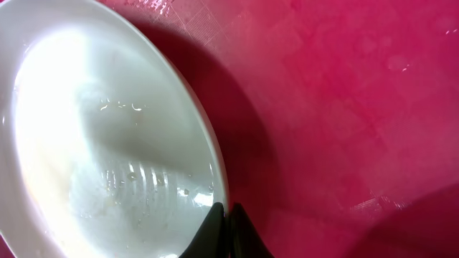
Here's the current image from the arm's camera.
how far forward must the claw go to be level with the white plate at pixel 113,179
34 mm ahead.
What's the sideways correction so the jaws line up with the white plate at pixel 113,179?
64 mm to the left or so.
